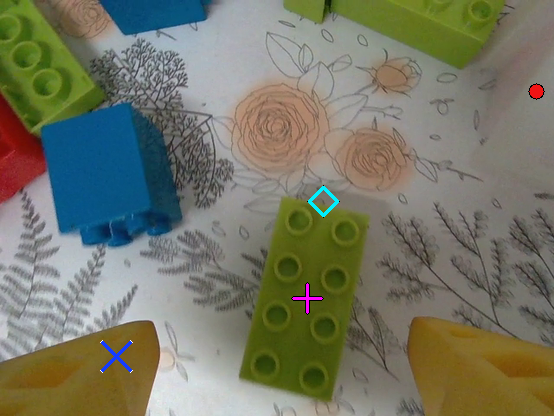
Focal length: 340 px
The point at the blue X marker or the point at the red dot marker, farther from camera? point at the red dot marker
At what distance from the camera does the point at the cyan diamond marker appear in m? 0.138
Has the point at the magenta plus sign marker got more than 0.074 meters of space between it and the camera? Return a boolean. true
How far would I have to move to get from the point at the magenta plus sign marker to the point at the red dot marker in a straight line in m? 0.090
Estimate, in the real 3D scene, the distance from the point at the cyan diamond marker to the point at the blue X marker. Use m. 0.092
